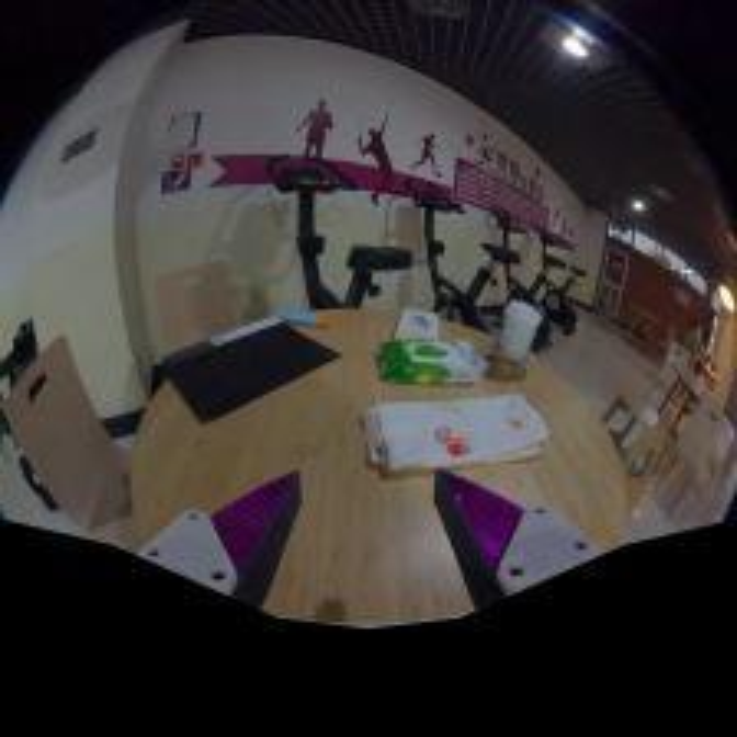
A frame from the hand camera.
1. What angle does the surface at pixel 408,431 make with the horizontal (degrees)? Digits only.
6
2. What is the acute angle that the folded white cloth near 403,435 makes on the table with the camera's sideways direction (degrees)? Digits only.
11
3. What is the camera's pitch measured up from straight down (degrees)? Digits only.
60
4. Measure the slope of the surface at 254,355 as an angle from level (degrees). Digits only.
4
